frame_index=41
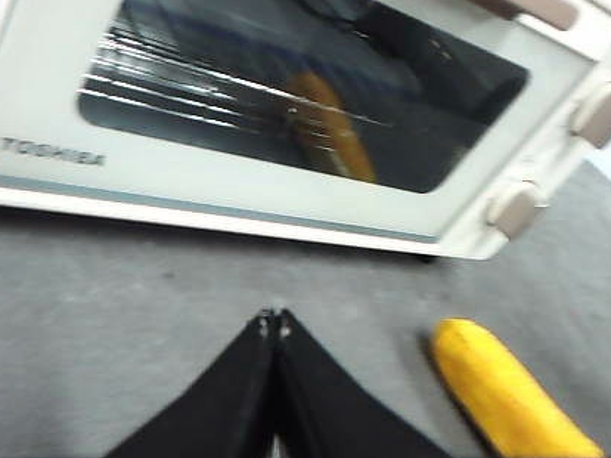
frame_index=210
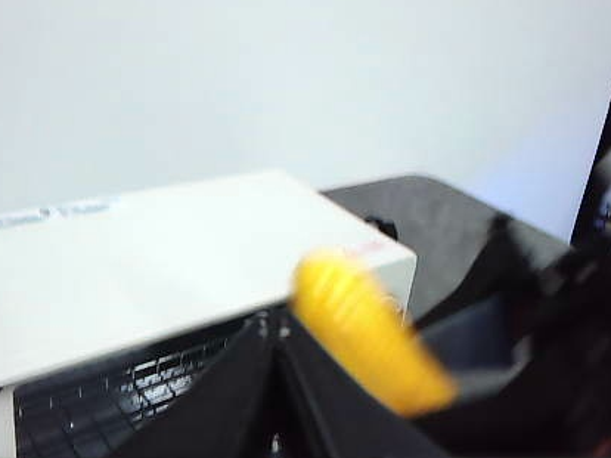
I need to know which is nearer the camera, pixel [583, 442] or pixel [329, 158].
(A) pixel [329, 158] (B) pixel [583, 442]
(B)
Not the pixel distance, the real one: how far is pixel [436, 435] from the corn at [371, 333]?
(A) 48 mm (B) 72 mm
(A)
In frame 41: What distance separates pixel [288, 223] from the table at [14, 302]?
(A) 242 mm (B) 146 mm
(B)
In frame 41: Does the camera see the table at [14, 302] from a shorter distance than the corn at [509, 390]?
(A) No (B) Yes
(B)
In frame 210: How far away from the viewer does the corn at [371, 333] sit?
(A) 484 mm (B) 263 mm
(B)
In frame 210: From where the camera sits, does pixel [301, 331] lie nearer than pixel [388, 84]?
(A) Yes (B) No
(A)
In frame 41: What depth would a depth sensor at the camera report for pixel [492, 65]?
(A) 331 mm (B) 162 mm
(A)
